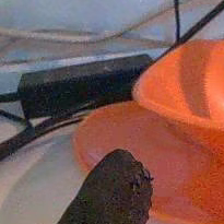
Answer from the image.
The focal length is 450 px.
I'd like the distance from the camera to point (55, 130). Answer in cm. Maybe 37.8 cm.
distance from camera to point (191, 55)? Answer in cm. I'd estimate 33.4 cm.
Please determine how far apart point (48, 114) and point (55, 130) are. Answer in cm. About 4.2 cm apart.
